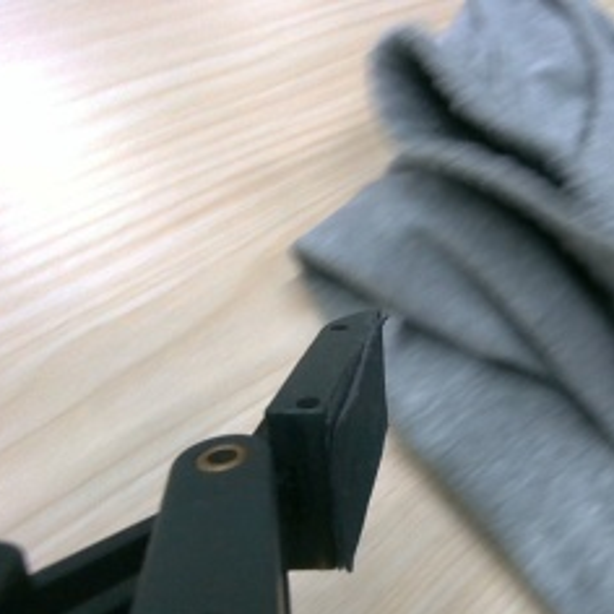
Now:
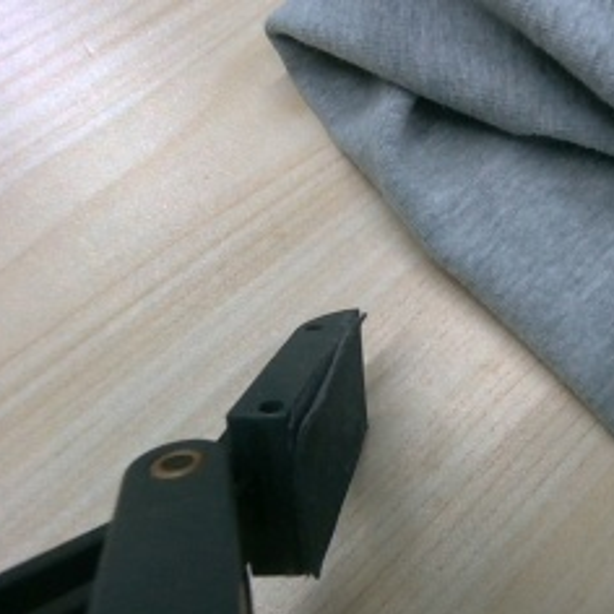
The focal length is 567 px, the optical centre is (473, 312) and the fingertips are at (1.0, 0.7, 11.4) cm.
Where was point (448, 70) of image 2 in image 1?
[432, 305]
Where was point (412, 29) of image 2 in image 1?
[408, 271]
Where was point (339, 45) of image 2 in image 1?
[351, 277]
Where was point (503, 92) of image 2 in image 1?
[472, 325]
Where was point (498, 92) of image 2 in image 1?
[468, 324]
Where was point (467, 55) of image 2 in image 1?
[447, 296]
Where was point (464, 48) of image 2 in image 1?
[446, 291]
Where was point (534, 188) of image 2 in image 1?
[488, 397]
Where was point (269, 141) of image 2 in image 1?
[281, 331]
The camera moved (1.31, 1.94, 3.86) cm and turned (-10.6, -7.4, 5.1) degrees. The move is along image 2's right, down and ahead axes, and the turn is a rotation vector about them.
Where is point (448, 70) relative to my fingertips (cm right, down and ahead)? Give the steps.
Same point in image 1: (432, 305)
Lens distortion: small
Corrected for the turn = (432, 305) rotated by (10.6, 7.4, -5.1) degrees = (500, 199)
Parallax in y = 199 − 70 = 129 px
Pixels from centre = 199 − 312 = -113 px
Depth = (focal length × move down − pixels from centre × move ahead) ÷ parallax = (567 × 1.94 − (-113) × 3.86) ÷ 129 = (1099.98 − (-436.18)) ÷ 129 = 1536.16 ÷ 129 = 11.9 cm
Right of the camera = (x − centre x) × depth ÷ focal length = (448 − 473) × 11.9 ÷ 567 = -0.5 cm
Down from the camera = (y − centre y) × depth ÷ focal length = (70 − 312) × 11.9 ÷ 567 = -5.1 cm
From the fingertips = (right, down, depth) − fingertips = (-0.5, -5.1, 11.9) − (1.0, 0.7, 11.4) = (-1.5, -5.8, 0.5) cm
Between the fingers? no
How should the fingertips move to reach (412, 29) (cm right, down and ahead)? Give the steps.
Same point in image 1: (408, 271)
Lens distortion: small
Corrected for the turn = (408, 271) rotated by (10.6, 7.4, -5.1) degrees = (473, 166)
Parallax in y = 166 − 29 = 137 px
Pixels from centre = 166 − 312 = -146 px
Depth = (focal length × move down − pixels from centre × move ahead) ÷ parallax = (567 × 1.94 − (-146) × 3.86) ÷ 137 = (1099.98 − (-563.56)) ÷ 137 = 1663.54 ÷ 137 = 12.1 cm
Right of the camera = (x − centre x) × depth ÷ focal length = (412 − 473) × 12.1 ÷ 567 = -1.3 cm
Down from the camera = (y − centre y) × depth ÷ focal length = (29 − 312) × 12.1 ÷ 567 = -6.0 cm
From the fingertips = (right, down, depth) − fingertips = (-1.3, -6.0, 12.1) − (1.0, 0.7, 11.4) = (-2.3, -6.7, 0.7) cm
Between the fingers? no
